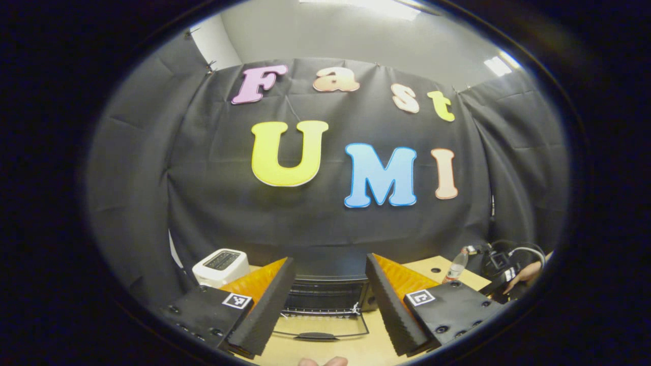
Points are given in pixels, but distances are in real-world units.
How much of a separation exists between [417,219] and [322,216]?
47.9cm

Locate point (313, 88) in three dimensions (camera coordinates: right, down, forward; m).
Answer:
(-0.059, -0.571, 0.685)

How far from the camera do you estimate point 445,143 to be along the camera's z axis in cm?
72.1

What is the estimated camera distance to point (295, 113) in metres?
0.675

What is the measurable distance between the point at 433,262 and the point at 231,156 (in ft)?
3.854

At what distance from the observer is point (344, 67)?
693 millimetres

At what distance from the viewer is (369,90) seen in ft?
2.219

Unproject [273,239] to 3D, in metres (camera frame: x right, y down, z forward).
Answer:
(-0.224, 0.262, 0.653)

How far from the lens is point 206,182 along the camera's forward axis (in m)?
0.613

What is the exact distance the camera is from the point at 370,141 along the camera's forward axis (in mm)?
681

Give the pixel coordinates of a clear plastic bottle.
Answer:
[455, 266]

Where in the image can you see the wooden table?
[325,350]

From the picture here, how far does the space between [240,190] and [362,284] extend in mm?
610

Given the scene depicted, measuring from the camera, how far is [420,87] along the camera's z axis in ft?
2.271

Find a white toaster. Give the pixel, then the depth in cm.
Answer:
(220, 265), 38.6 cm

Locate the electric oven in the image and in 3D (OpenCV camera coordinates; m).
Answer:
(328,294), at (0.012, 0.402, 0.425)

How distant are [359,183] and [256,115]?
0.607 meters

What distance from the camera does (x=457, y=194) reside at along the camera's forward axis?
71.9 cm

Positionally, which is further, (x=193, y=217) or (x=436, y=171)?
(x=436, y=171)
